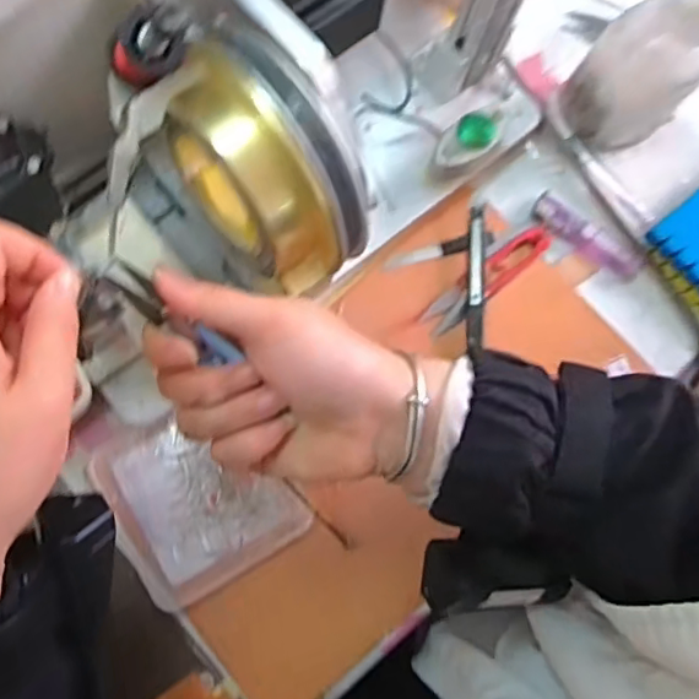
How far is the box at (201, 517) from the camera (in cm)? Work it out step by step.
Edges: (145, 588), (297, 495)
Real size ≈ 10.8 cm
Size in pixels = √((297 − 145)² + (588 − 495)²) = 178 px
Focal length ≈ 710 px
Depth = focal length × real size / size in pixels = 710 × 10.8 / 178 = 43.1 cm
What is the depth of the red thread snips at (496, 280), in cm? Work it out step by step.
Edges: (431, 333), (548, 234)
Real size ≈ 10.1 cm
Size in pixels = √((548 − 431)² + (333 − 234)²) = 153 px
Depth = focal length × real size / size in pixels = 710 × 10.1 / 153 = 46.9 cm
